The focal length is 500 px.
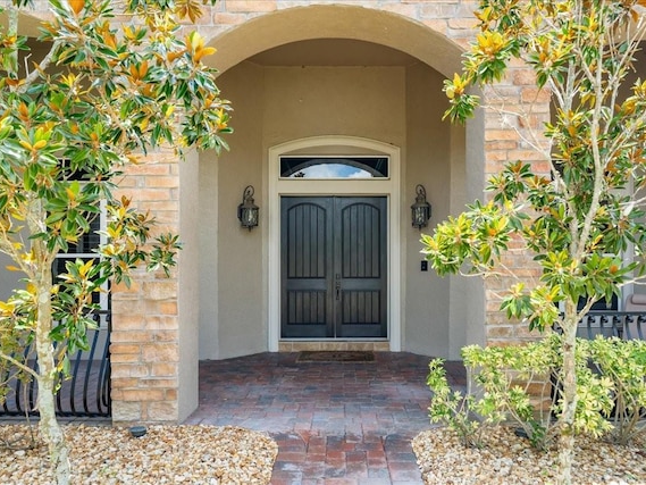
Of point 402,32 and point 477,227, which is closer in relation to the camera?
point 477,227

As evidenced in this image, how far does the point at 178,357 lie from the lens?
12.5 ft

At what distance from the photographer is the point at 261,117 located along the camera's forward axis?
6.70 meters

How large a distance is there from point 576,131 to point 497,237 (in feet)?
2.63

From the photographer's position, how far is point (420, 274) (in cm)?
648

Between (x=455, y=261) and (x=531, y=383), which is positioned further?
(x=531, y=383)

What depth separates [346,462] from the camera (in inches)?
127

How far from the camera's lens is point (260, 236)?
6699 mm

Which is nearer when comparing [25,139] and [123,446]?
[25,139]

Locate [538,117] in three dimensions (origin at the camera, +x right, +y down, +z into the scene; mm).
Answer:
(1614, -935, 3662)

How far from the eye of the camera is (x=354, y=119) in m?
6.69

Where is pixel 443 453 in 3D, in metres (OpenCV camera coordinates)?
(0.80, 1.40, 3.26)

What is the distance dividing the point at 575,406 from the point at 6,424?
4018 mm

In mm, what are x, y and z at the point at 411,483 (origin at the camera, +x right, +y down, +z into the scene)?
(527, 1431, 2931)

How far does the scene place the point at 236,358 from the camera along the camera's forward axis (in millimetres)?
6351

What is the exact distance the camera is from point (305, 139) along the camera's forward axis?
6705mm

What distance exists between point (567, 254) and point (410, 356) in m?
4.27

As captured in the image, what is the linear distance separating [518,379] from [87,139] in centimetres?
323

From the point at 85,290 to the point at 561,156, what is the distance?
2.51m

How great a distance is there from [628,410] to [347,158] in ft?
14.5

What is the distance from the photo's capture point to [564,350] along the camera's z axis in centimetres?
257

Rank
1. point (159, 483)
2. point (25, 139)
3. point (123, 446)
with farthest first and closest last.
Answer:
point (123, 446) → point (159, 483) → point (25, 139)

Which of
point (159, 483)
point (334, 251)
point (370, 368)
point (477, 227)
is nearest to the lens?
point (477, 227)
